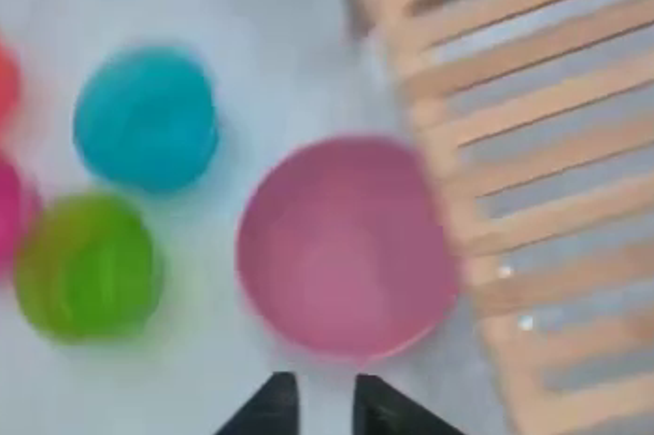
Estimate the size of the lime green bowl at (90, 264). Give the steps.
Real size: about 12.6 cm
Edge pixels: (15, 266), (161, 266)
Size in the image = 161 - 15 = 146 px
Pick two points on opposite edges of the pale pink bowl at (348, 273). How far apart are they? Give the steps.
Real size: about 16.0 cm
Edge pixels: (304, 150), (378, 357)
Size in the image = sqrt((378 - 304)^2 + (357 - 150)^2) = 220 px
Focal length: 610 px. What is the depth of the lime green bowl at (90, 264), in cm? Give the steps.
Distance from the camera = focal length * real size / size in the image = 610 * 12.6 / 146 = 52.6 cm
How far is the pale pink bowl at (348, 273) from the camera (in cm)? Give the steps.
Distance from the camera = focal length * real size / size in the image = 610 * 16.0 / 220 = 44.4 cm
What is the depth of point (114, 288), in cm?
49.3
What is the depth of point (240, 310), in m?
0.481
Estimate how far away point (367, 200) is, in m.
0.465
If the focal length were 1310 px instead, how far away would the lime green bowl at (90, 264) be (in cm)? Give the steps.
Distance from the camera = focal length * real size / size in the image = 1310 * 12.6 / 146 = 113.1 cm
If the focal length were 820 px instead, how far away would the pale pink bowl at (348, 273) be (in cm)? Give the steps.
Distance from the camera = focal length * real size / size in the image = 820 * 16.0 / 220 = 59.6 cm
